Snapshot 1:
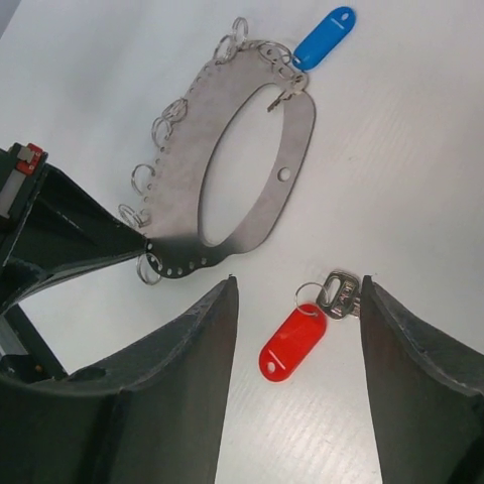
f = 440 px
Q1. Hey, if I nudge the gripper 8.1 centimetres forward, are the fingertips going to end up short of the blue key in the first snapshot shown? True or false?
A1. true

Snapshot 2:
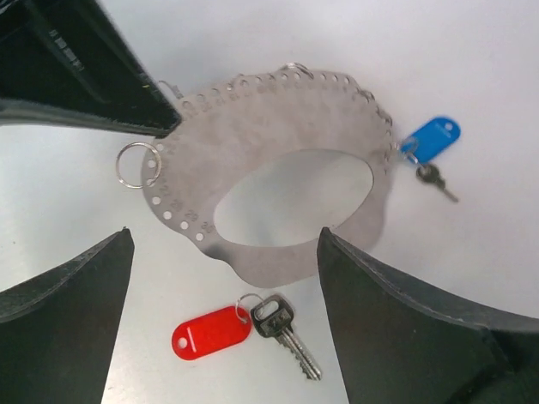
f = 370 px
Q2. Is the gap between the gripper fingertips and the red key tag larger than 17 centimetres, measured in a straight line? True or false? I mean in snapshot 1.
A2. false

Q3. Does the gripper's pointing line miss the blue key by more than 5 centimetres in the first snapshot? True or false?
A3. false

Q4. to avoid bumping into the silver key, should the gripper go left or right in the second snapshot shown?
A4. left

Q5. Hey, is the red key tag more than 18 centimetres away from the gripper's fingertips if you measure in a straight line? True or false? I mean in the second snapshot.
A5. false

